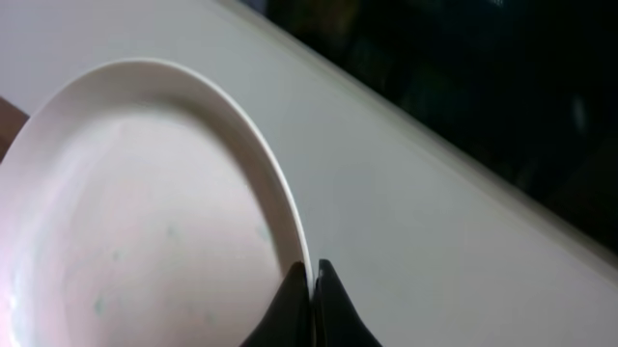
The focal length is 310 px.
<question>Could you check if the surface at (17, 89) is closer to the camera than 40 centimeters? Return a boolean.</question>
<answer>False</answer>
<question>i need the depth for the surface at (569, 234)</question>
<answer>46.8 centimeters</answer>
<question>So how far away from us is the surface at (420, 22) in this picture?</question>
<answer>48.0 centimeters</answer>
<question>what is distance between the surface at (266, 40) and the surface at (513, 276)</question>
<answer>53.2 centimeters</answer>
<question>If you stretched a string from the surface at (278, 95) straight to the surface at (359, 156), how long would it be?</question>
<answer>16.0 centimeters</answer>
